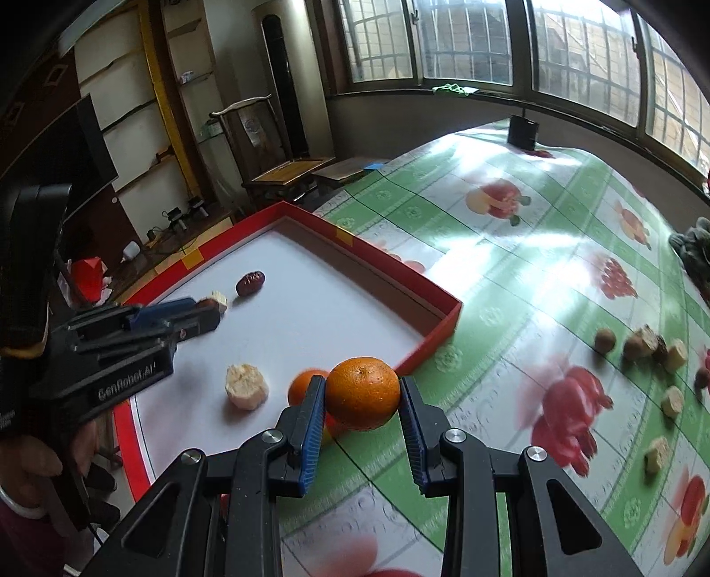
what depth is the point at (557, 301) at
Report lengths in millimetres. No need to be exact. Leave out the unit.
207
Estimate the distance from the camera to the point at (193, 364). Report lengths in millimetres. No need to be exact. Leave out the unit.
201
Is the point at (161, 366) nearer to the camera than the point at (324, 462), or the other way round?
point at (161, 366)
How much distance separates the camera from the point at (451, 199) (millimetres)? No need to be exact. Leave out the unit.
312
